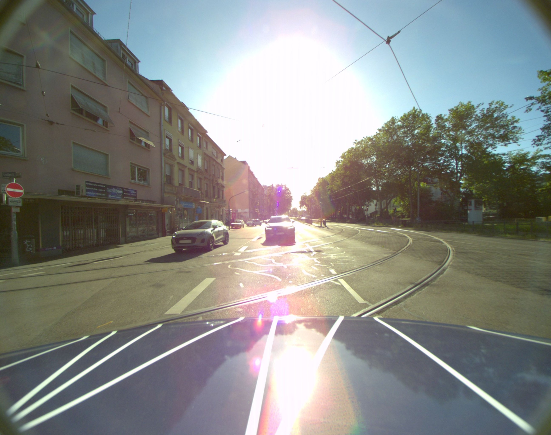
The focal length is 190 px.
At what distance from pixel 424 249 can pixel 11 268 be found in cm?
1710

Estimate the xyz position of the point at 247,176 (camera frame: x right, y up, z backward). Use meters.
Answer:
(-9.46, 14.32, -63.95)

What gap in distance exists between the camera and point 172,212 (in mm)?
20228

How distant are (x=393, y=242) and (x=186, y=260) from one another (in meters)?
10.4

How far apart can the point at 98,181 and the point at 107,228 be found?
121 inches

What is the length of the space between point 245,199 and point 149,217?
48266 mm

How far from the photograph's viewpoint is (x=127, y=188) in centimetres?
1429

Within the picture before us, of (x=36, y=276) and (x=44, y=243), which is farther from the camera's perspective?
(x=44, y=243)

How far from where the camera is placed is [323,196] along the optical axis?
71.4 meters

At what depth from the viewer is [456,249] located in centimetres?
833

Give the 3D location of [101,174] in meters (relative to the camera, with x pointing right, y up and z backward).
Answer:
(-11.23, 2.91, -12.38)

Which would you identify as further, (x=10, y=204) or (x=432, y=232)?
(x=432, y=232)

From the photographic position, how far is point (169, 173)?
19.9 m

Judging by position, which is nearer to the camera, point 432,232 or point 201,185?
point 432,232

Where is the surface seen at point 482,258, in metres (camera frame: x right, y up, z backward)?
(6.99, -1.31, -6.58)

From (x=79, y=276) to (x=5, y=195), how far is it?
16.5 ft

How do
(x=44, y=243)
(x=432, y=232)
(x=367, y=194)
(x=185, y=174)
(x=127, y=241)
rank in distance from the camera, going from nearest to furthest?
1. (x=44, y=243)
2. (x=127, y=241)
3. (x=432, y=232)
4. (x=185, y=174)
5. (x=367, y=194)

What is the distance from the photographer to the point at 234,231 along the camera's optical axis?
25.9m

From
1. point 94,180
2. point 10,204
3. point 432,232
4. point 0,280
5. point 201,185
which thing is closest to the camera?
point 0,280

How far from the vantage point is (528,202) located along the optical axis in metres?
36.9

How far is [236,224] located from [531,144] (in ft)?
117

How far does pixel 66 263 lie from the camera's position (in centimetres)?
849

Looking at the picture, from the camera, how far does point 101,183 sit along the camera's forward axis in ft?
40.3
